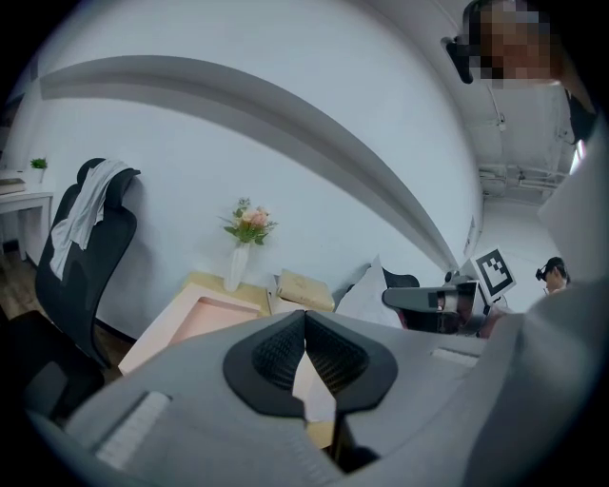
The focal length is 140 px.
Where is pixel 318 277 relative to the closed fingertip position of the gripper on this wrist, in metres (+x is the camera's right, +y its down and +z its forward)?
(0.060, 0.141, 0.671)

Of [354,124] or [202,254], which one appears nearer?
[354,124]

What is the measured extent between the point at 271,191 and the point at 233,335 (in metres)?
0.596

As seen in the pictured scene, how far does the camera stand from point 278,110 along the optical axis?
473 mm

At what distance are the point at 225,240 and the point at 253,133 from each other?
18.52 inches

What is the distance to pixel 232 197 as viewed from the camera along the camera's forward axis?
0.539 meters

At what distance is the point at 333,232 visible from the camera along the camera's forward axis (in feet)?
2.429

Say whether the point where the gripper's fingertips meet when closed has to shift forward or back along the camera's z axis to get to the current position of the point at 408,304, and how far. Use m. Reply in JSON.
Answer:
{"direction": "forward", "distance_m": 0.051}

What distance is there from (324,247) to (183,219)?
26.36 inches

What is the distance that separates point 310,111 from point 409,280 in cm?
107.4

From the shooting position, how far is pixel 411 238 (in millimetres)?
1007

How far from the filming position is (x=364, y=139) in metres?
0.489

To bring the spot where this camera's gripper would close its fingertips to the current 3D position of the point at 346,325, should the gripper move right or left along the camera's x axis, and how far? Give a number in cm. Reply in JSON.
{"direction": "right", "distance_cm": 1.8}

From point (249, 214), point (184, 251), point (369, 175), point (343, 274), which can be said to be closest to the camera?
point (249, 214)

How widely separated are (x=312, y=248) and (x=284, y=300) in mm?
308

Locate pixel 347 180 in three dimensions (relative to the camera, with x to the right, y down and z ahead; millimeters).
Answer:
(215, -321, 690)

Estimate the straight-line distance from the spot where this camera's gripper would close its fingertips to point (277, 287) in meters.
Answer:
0.443

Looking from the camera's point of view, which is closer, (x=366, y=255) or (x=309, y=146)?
(x=309, y=146)

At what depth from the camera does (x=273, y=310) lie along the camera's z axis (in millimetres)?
508

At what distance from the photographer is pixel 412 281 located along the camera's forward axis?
2.661 feet

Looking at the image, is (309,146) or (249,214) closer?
(249,214)

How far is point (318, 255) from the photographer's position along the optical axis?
0.745 meters

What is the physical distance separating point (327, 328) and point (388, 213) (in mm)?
956

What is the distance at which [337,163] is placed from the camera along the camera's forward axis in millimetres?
647

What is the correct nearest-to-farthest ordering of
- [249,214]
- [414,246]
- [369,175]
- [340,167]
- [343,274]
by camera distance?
[249,214] < [340,167] < [369,175] < [343,274] < [414,246]

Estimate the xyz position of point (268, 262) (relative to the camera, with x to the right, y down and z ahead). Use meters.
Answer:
(-0.176, 0.094, 0.664)

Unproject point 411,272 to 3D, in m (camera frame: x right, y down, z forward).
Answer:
(0.972, 0.279, 1.137)
